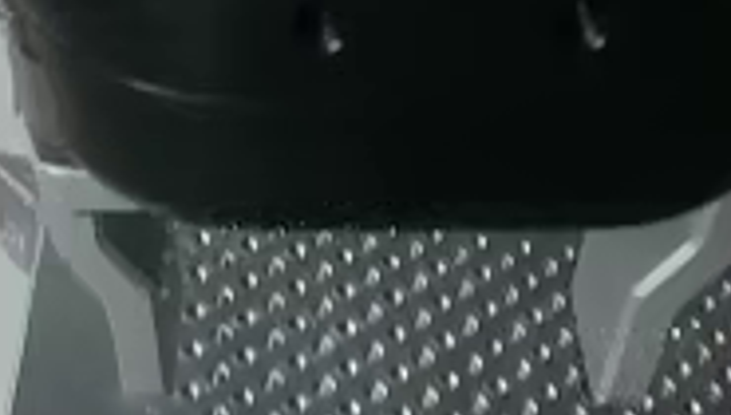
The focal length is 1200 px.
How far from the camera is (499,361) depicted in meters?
0.48

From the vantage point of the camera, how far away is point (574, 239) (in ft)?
1.76

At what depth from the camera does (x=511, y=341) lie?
0.49 m

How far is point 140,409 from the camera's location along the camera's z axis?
0.42 m

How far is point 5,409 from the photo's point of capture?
1.352 ft

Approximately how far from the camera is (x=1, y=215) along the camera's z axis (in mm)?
498

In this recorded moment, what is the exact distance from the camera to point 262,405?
43.4cm
